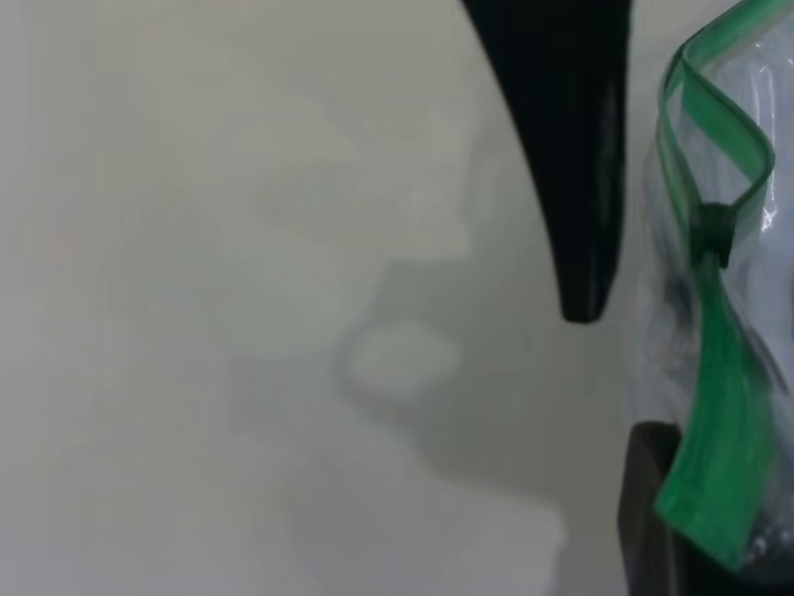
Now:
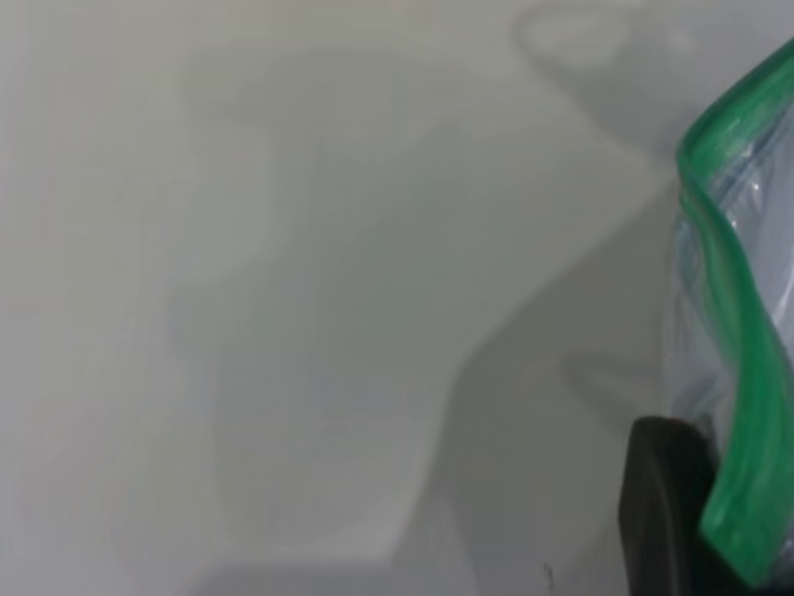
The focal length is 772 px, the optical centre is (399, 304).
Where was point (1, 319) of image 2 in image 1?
out of view
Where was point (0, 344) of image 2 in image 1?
out of view
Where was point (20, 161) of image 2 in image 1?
out of view
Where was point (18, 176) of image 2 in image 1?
out of view
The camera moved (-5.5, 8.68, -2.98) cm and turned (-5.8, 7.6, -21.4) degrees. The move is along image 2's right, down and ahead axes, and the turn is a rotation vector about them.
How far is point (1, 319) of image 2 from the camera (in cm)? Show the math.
Same point in image 1: out of view, so can't triangulate
Depth ~ 27.7 cm
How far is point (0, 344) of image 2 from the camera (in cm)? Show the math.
Same point in image 1: out of view, so can't triangulate
Depth ~ 27.4 cm
